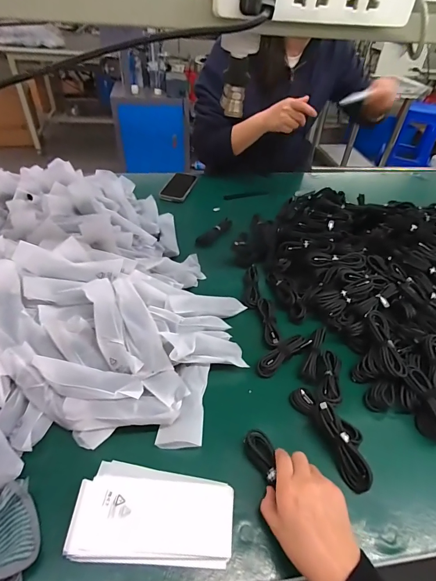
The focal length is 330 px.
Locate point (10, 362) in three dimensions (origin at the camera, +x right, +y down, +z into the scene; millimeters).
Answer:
(-279, 97, 440)

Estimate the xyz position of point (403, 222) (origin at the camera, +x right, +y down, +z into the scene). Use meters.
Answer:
(0.417, -0.153, 0.733)

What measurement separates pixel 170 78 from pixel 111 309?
78.91 inches

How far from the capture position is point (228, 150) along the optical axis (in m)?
1.02

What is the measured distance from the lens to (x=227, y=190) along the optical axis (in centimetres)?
99.9

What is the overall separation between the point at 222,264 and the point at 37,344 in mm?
447

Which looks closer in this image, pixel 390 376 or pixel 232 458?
pixel 232 458

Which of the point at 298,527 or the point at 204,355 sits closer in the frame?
the point at 298,527

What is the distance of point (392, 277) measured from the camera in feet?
2.18

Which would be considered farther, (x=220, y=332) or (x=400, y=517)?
(x=220, y=332)

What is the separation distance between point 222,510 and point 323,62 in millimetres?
1114

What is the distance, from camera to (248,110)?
0.94 m

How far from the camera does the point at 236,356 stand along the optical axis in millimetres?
533

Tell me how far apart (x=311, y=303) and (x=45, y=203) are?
55.3 cm

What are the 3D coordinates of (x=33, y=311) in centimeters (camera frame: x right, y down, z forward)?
(-26.7, 3.0, 47.3)

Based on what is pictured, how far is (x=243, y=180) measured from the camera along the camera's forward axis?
1067 mm

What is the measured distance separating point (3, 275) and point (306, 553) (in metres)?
0.50

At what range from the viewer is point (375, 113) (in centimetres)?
85.8

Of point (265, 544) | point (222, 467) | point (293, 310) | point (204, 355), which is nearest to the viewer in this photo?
point (265, 544)

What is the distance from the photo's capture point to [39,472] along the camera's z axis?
41.4 cm

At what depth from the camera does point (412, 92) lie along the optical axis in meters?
2.10

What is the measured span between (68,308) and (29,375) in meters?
0.10

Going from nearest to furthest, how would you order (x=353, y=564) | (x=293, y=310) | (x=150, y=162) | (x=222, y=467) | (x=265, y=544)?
(x=353, y=564), (x=265, y=544), (x=222, y=467), (x=293, y=310), (x=150, y=162)
